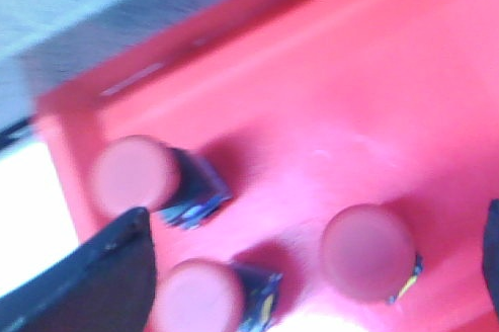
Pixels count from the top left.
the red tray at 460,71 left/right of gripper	right
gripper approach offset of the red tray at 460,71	180 millimetres
